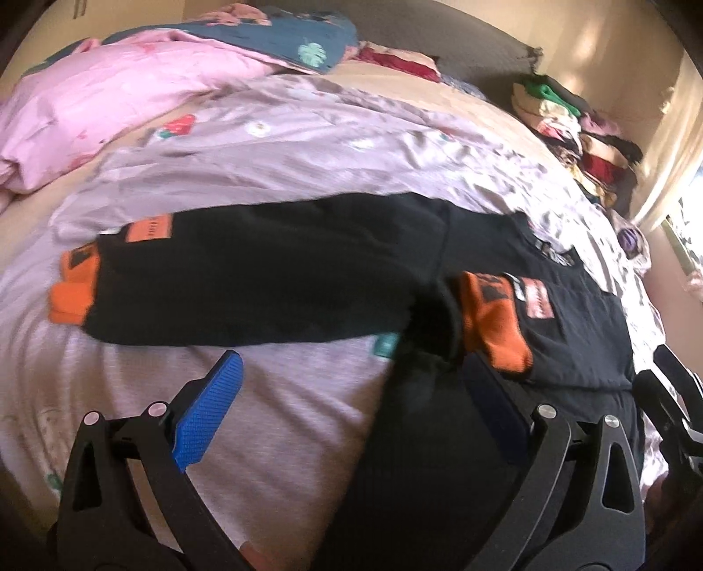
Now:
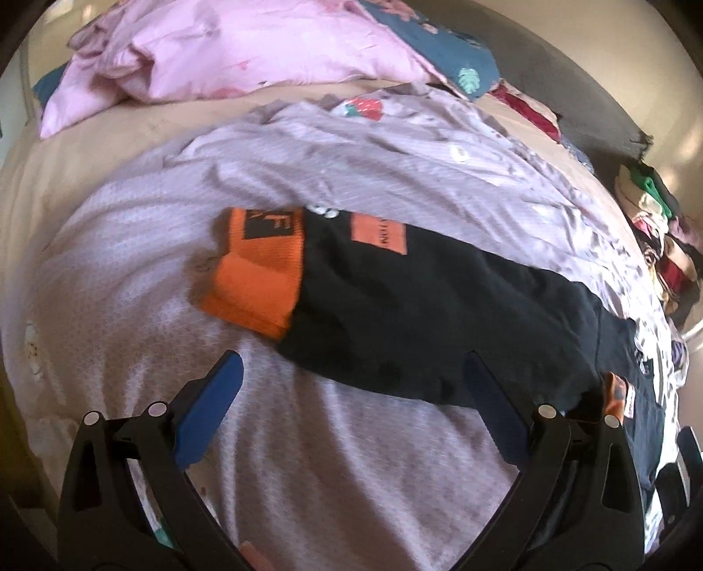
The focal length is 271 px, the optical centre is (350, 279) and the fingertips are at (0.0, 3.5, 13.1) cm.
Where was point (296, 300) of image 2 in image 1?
[93, 297]
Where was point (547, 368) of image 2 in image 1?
[325, 289]
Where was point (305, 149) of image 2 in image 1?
[118, 188]
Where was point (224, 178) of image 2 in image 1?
[61, 235]
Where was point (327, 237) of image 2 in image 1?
[110, 248]
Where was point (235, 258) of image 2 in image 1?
[62, 283]
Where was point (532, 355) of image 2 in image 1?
[300, 282]
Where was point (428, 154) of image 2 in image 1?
[220, 144]
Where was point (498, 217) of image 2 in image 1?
[285, 168]
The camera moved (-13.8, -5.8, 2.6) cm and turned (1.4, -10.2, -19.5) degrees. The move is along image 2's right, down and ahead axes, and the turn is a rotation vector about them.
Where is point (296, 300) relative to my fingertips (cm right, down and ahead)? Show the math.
Same point in image 1: (93, 297)
Lens distortion: too large to triangulate
Estimated depth ≈ 14.5 cm
Right of the camera = (x - centre x) * depth / focal length = (296 - 350) * 14.5 / 271 = -2.9 cm
Down from the camera = (y - centre y) * depth / focal length = (300 - 279) * 14.5 / 271 = 1.1 cm
From the fingertips = (right, down, depth) - fingertips = (-2.9, 1.1, 14.5) - (0.0, 3.5, 13.1) = (-2.9, -2.4, 1.4) cm
If I closed now, would that point be between the fingertips? no
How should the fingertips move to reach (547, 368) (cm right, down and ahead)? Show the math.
Same point in image 1: (325, 289)
Lens distortion: too large to triangulate
Estimated depth ≈ 16.3 cm
Right of the camera ≈ 15.5 cm
Down from the camera ≈ 6.9 cm
From the fingertips = (right, down, depth) - fingertips = (15.5, 6.9, 16.3) - (0.0, 3.5, 13.1) = (15.5, 3.4, 3.2) cm
If I closed now, would that point be between the fingertips? no
